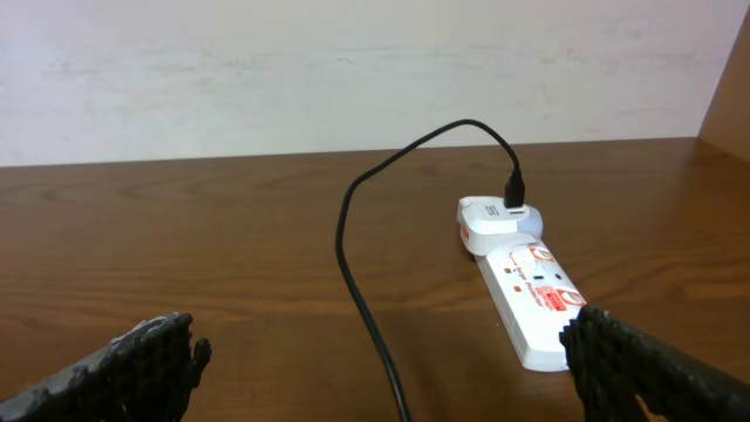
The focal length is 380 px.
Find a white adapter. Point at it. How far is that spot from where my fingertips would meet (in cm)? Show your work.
Where the fingertips would meet: pixel (370, 348), depth ≈ 9.5 cm
White adapter: pixel (537, 298), depth ≈ 29.7 cm
Forward = object depth − fingertip depth = 29.7 − 9.5 = 20.2 cm
Right of the fingertips ≈ 13.0 cm
Down from the fingertips ≈ 3.5 cm
Distance = √(forward² + right² + down²) = √(20.2² + 13.0² + 3.5²) = 24.3 cm
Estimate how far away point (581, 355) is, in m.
0.09
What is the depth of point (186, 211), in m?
0.49
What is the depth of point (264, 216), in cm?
47.0
